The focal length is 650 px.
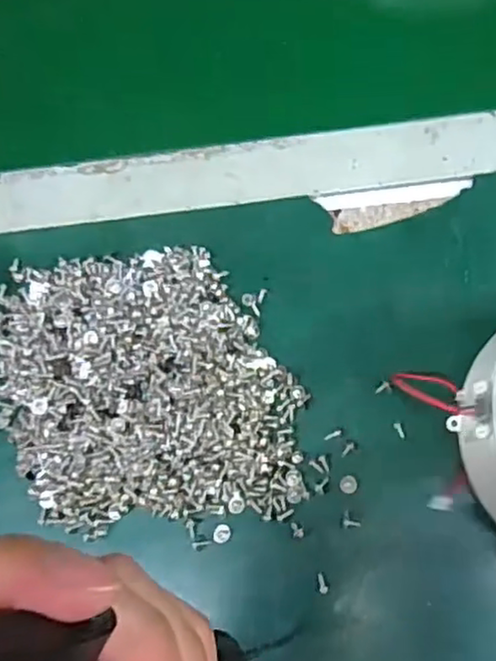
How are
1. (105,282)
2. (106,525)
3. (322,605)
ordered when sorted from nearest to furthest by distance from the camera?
(322,605), (106,525), (105,282)

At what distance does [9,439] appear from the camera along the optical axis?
1.160ft

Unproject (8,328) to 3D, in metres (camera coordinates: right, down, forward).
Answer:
(-0.123, -0.001, 0.371)

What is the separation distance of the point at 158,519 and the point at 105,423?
0.176 feet

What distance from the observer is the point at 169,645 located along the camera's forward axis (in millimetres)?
158

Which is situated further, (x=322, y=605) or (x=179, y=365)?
(x=179, y=365)

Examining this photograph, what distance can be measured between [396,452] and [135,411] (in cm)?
13.0

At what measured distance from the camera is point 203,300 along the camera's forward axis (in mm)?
349

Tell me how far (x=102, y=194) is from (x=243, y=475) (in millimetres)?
179

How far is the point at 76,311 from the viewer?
36.3cm

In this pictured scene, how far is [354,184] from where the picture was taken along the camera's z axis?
356 millimetres

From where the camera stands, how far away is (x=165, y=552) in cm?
31.9

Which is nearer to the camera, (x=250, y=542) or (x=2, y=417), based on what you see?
(x=250, y=542)

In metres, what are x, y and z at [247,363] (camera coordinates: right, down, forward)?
(0.002, 0.017, 0.334)

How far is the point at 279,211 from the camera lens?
361 mm

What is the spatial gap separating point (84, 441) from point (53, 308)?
0.08 meters

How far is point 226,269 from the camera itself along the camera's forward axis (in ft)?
1.17

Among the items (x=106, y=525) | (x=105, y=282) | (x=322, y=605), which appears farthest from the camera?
(x=105, y=282)

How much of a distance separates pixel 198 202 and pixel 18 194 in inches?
4.20

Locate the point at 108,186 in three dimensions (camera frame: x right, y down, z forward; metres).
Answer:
(-0.076, -0.082, 0.384)

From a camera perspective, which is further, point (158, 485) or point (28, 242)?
point (28, 242)

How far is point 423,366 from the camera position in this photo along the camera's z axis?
0.31 m

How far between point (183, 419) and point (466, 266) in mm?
163
